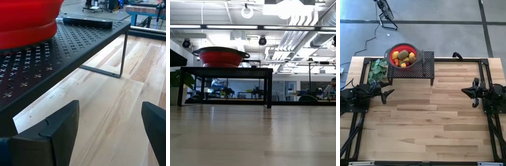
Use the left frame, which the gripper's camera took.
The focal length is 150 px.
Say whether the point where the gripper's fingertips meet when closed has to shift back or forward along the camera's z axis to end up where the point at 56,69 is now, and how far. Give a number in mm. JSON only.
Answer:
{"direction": "forward", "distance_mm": 52}

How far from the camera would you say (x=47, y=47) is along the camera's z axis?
21.7 cm

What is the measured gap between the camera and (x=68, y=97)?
339 millimetres

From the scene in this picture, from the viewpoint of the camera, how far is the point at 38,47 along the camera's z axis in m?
0.218

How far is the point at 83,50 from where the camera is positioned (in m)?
0.199

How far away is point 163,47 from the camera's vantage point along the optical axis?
562mm

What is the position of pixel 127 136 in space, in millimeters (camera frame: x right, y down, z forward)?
(76, 90, 245)

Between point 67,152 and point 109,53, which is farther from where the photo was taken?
point 109,53

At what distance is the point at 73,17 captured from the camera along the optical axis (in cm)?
32.8

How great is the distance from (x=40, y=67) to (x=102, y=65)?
31.5 centimetres

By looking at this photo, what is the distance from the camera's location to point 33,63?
174 millimetres

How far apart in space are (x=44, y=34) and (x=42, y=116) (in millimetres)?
159

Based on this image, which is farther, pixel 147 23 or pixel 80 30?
pixel 147 23

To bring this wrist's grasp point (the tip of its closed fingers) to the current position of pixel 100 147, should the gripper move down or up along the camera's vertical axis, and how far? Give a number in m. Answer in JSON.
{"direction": "down", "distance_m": 0.081}

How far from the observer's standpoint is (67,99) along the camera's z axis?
331 mm

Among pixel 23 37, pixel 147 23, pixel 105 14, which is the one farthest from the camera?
pixel 105 14

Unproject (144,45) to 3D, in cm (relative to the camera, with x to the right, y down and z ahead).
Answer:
(25.1, -15.2, 58.3)

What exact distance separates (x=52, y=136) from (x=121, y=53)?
506mm

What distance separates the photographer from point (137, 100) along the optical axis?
1.040ft

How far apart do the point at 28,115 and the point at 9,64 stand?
153 mm

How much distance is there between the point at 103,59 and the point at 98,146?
1.031 feet

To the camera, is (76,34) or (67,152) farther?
(76,34)

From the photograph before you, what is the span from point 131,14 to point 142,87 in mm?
1424

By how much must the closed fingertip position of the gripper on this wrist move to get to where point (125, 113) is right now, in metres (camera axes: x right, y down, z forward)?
(0.063, 0.040, 0.181)

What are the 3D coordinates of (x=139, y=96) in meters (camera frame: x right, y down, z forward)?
(0.130, 0.030, 0.328)

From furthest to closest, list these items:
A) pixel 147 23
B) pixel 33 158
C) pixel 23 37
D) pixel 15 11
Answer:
1. pixel 147 23
2. pixel 23 37
3. pixel 15 11
4. pixel 33 158

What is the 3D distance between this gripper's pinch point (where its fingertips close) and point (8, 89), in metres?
0.089
